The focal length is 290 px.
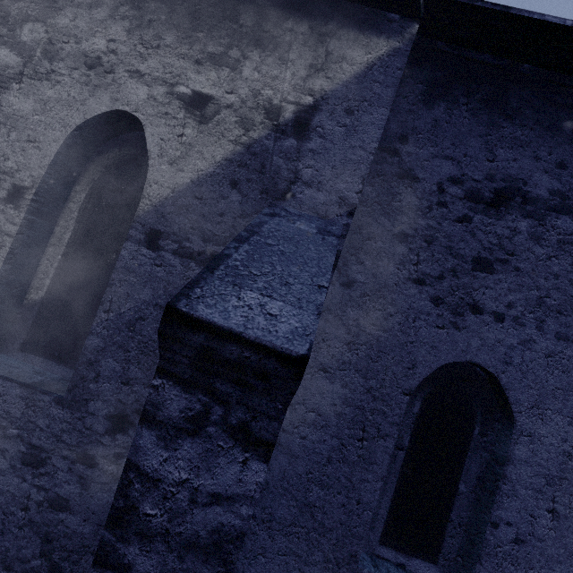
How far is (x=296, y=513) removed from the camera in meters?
2.70

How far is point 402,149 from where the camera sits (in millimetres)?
2984

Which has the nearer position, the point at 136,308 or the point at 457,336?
the point at 136,308

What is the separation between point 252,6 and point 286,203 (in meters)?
2.06

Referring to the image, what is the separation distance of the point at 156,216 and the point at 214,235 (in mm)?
584

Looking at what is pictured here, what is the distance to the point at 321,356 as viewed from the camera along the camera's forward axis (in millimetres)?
2822

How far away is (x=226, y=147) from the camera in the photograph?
2.70m

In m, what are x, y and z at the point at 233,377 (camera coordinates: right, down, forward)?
(-0.24, 0.41, 1.29)

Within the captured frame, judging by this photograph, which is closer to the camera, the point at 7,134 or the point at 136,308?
the point at 136,308

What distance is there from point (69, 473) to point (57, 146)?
3003mm

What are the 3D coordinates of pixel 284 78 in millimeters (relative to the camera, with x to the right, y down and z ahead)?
(-21, -1997, 2748)

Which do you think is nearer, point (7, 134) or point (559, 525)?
point (559, 525)

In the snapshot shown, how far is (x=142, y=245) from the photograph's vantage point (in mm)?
2641

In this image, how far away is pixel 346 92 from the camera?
8.87ft

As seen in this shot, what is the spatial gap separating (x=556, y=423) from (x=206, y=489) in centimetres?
320

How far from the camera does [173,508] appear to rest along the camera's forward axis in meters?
1.29

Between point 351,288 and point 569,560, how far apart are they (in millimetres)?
3072

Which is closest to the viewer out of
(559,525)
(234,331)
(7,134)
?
(234,331)

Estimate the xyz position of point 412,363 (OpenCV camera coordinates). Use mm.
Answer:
(1219, 742, 2775)

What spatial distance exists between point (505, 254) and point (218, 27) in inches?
142

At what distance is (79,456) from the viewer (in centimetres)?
247

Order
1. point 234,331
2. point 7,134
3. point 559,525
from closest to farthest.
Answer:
point 234,331
point 559,525
point 7,134

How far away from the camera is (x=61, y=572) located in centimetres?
238
